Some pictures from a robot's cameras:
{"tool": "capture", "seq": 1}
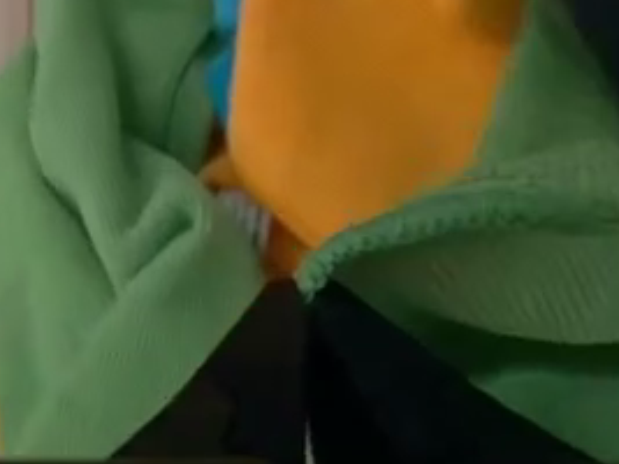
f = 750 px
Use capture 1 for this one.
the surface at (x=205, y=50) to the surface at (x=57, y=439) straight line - 153 millimetres.
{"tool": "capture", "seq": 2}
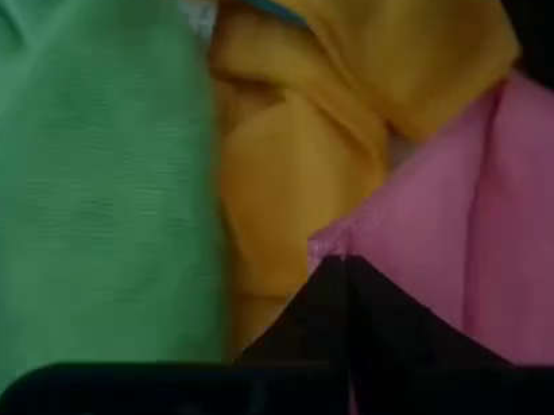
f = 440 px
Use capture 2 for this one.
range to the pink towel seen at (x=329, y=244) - 110 millimetres.
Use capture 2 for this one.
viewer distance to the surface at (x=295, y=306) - 76 millimetres.
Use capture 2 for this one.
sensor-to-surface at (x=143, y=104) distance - 126 millimetres.
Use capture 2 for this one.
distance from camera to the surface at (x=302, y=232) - 139 millimetres.
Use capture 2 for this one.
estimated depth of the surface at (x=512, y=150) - 112 millimetres.
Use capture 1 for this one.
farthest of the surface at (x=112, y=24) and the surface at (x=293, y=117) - The surface at (x=112, y=24).
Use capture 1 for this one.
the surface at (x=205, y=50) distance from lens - 290 millimetres.
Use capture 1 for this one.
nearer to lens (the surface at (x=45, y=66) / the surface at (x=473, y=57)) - The surface at (x=473, y=57).
